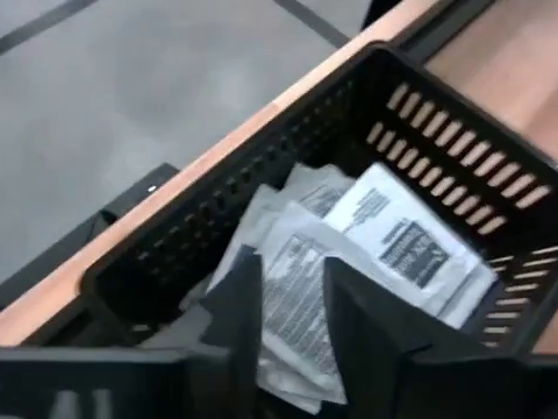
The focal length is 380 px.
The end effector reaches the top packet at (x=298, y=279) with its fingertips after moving 0.0 cm to the left, 0.2 cm down and 0.3 cm forward.
